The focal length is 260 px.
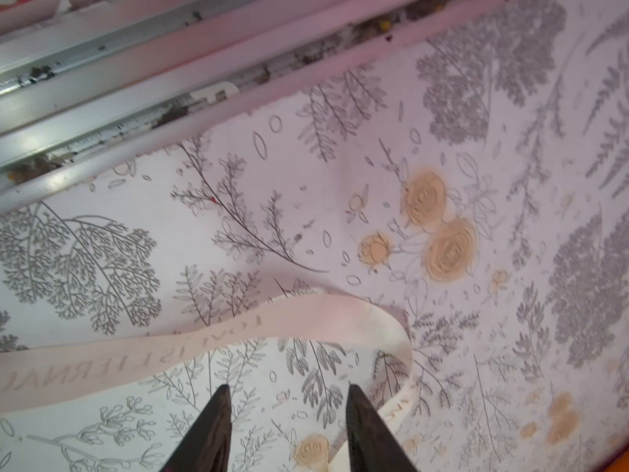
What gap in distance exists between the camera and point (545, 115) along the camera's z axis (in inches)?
6.85

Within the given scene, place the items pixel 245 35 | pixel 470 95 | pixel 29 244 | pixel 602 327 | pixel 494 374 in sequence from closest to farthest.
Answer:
pixel 29 244, pixel 245 35, pixel 470 95, pixel 494 374, pixel 602 327

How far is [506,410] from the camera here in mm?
254

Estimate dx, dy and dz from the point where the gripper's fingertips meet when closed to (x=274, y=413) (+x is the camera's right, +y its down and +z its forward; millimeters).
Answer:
(-17, 53, 73)

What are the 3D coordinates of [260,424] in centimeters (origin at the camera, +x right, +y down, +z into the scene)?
(-3.5, 11.4, 16.3)

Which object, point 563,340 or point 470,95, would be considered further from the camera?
point 563,340

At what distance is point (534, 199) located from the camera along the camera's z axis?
0.624ft

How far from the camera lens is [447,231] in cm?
17.3

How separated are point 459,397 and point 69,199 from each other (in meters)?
0.289

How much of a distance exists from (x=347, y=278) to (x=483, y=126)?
111mm

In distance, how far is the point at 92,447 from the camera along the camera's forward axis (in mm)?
129

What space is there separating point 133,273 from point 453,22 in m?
0.191

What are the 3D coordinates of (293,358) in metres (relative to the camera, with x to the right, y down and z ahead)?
(-0.014, 0.070, 0.158)

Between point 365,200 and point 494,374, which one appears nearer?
point 365,200

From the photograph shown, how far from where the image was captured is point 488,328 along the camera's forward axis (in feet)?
0.697

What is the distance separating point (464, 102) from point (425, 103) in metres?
0.025

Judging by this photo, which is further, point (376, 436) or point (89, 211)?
point (89, 211)

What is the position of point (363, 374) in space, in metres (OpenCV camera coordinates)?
(0.032, 0.089, 0.181)

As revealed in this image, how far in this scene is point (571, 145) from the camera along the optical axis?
18.8 centimetres

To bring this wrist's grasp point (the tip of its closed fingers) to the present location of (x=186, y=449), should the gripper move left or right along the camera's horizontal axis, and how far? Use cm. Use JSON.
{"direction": "left", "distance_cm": 2.2}

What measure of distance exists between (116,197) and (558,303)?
12.50 inches

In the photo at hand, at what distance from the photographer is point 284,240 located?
13.7 cm

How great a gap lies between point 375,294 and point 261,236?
0.264 ft

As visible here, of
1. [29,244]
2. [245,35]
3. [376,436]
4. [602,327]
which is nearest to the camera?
[376,436]

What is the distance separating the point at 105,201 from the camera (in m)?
0.105

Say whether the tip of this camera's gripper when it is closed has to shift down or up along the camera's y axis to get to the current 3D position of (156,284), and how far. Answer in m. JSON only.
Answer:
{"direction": "up", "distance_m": 0.033}

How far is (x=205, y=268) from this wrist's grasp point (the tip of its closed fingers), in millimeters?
70
